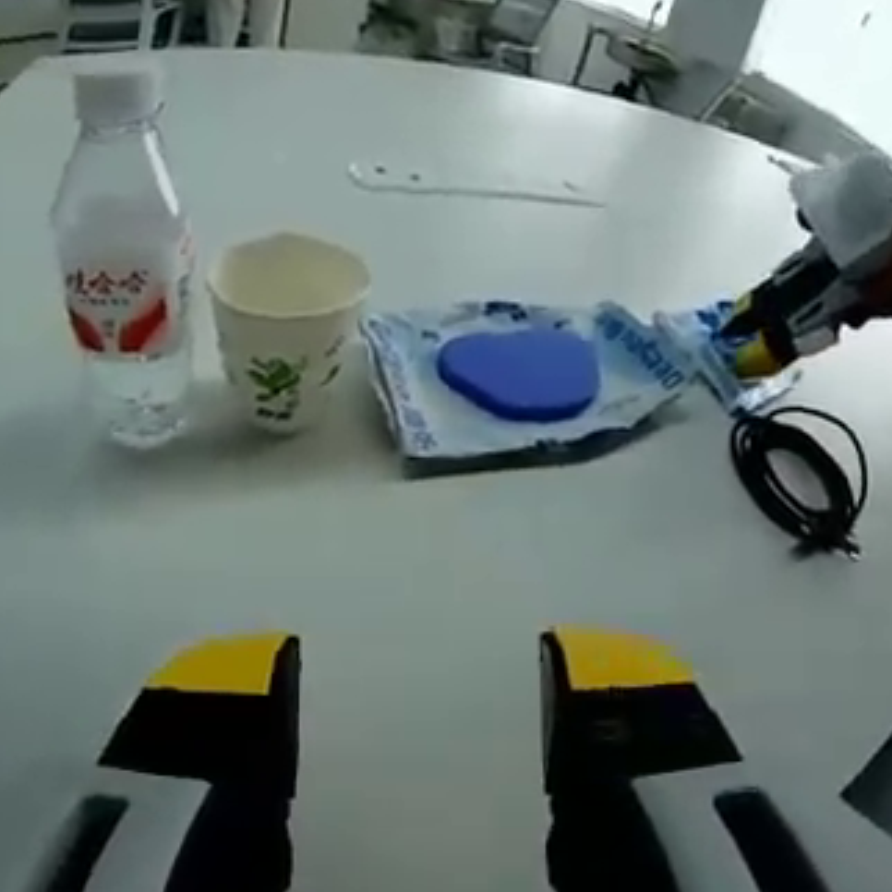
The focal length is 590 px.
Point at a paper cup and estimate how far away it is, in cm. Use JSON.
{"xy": [283, 289], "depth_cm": 27.8}
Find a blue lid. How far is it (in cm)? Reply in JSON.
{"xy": [524, 372], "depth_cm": 34.1}
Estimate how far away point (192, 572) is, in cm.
21.9
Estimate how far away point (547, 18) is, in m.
2.61
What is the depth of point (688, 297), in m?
0.50
